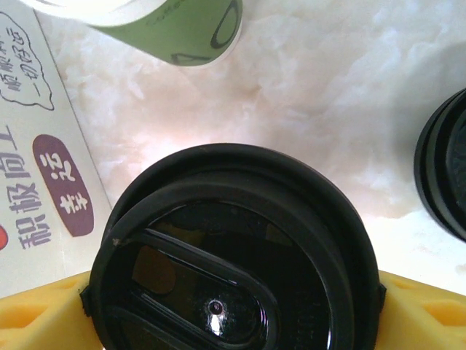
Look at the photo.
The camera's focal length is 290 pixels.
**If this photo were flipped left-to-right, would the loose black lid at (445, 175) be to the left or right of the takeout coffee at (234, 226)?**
left

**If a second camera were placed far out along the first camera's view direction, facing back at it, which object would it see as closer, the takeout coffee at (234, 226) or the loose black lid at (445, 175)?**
the loose black lid

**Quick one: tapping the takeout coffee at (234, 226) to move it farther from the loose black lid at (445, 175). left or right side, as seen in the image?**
right

